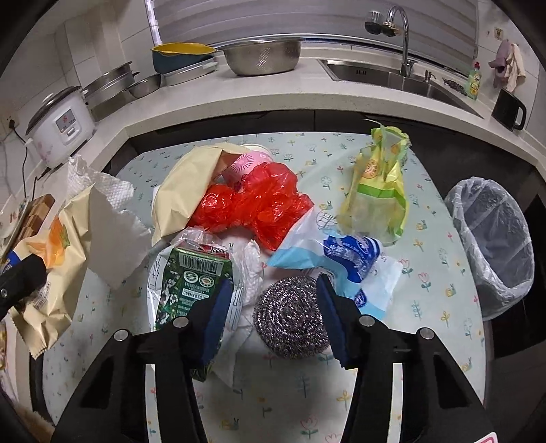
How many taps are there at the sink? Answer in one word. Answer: One
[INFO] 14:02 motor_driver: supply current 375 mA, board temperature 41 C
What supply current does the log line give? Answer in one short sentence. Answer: The supply current is 375 mA.
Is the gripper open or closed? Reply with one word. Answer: Open
Estimate the distance that separates the spot at (290, 322) and the table at (437, 259). (Unit: centimetres) Answer in JSON. Answer: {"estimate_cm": 19.6}
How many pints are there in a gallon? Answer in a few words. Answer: Eight pints
If I'm looking through this camera, how far away is the surface at (131, 301) (centimetres)? Answer in JSON. Answer: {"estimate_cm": 21.3}
The surface at (173, 89): less than 100 centimeters from camera? Answer in JSON. Answer: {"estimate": true}
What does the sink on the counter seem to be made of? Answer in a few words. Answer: Stainless steel
What's the distance between the surface at (136, 179) and the surface at (296, 402) (centimetres)? Answer in JSON. Answer: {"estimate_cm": 47.5}
